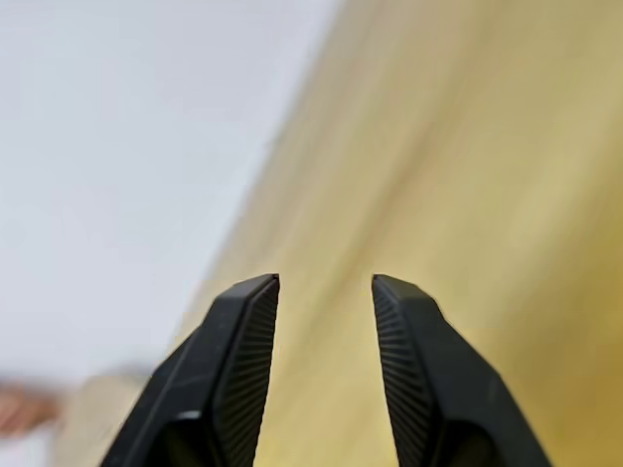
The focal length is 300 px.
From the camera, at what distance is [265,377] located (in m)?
0.077

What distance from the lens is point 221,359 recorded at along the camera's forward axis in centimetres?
5.8

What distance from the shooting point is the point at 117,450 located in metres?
0.047

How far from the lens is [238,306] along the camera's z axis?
70 mm

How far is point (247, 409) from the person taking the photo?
64mm

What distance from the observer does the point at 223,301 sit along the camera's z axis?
71 mm

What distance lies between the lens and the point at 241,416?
61 millimetres

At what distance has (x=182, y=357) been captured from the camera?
59 mm
